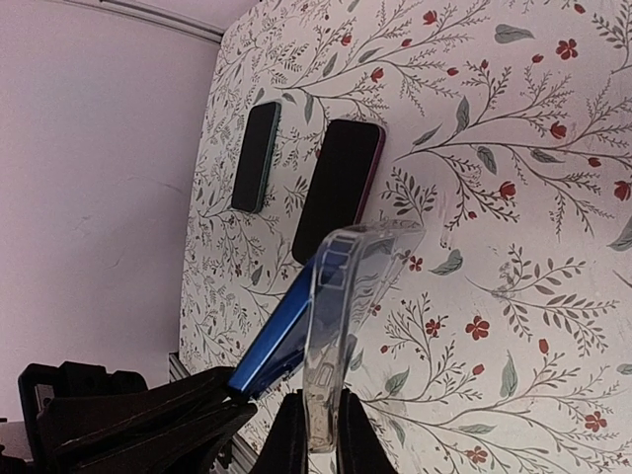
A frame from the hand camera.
What distance separates the spot at pixel (36, 212) from the camera? (Unit: centimeters) Leave out the unit.
47.6
Tell me the distance from the camera to the spot at pixel (250, 335). (Unit: centimeters) Leave out the unit.
42.0
What is the depth value of the spot at pixel (558, 43)? (Unit: centimeters) Leave out the unit.
16.1
Distance from camera: which is greater, the spot at pixel (576, 107) or the spot at pixel (135, 265)?
spot at pixel (135, 265)
What depth does the camera see the spot at pixel (451, 424) at? (Unit: centimeters) Leave out the unit.
20.6
distance from camera to the spot at pixel (581, 227)? (Unit: centimeters) Leave out the unit.
15.6
